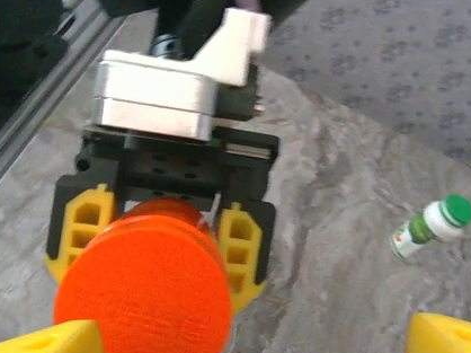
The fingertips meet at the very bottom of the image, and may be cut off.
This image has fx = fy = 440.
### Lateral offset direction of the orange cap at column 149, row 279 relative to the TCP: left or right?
Left.

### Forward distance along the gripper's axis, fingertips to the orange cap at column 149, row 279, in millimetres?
About 27 mm.

